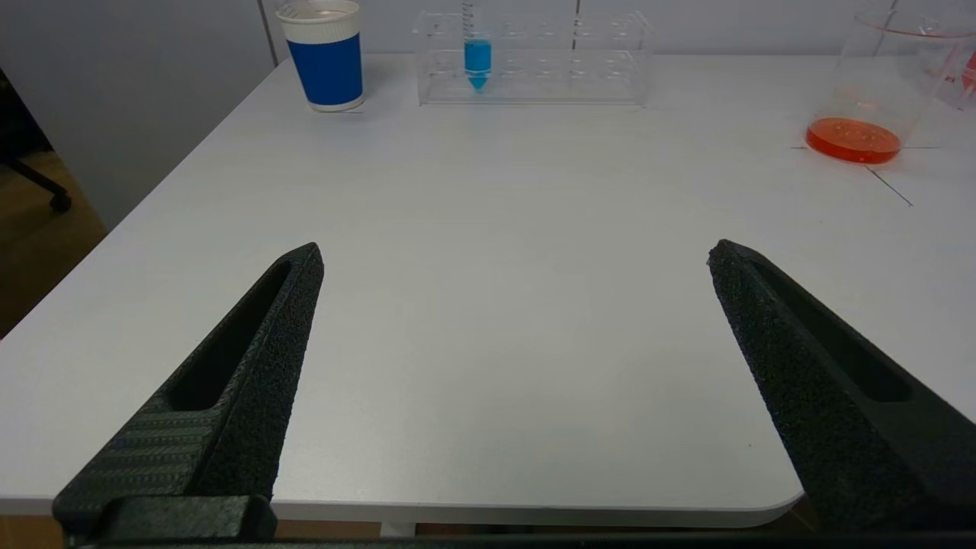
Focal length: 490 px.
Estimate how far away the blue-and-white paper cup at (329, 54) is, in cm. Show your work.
Real size ≈ 6.6 cm
Edges: (292, 56), (360, 53)
Apparent size = √((360 − 292)² + (56 − 53)²) = 68 px
Depth = focal length × real size ÷ apparent size = 490 × 6.6 ÷ 68 = 47.6 cm
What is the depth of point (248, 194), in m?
0.400
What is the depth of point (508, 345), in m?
0.278
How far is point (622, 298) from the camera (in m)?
0.306
